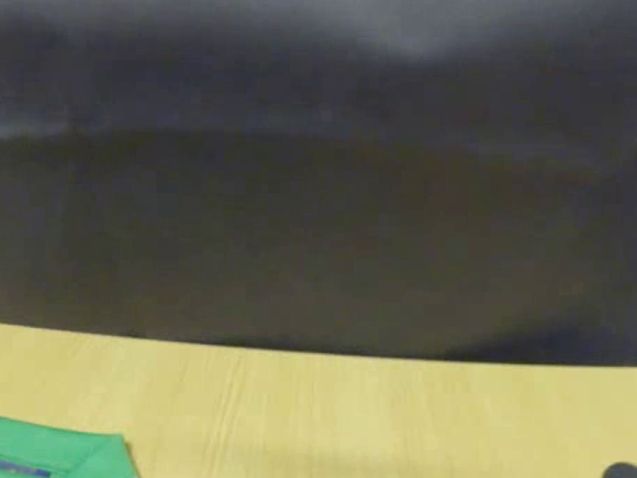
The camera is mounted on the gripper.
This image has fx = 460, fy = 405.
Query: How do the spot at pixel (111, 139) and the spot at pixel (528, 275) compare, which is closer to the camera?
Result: spot at pixel (111, 139)
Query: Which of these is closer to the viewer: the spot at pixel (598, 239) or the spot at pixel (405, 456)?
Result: spot at pixel (405, 456)
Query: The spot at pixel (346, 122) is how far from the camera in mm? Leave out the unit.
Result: 247
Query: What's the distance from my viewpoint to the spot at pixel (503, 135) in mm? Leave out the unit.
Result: 249
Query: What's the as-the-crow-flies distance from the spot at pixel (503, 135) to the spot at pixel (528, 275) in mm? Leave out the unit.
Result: 121
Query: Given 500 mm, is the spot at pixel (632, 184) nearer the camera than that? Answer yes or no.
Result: yes
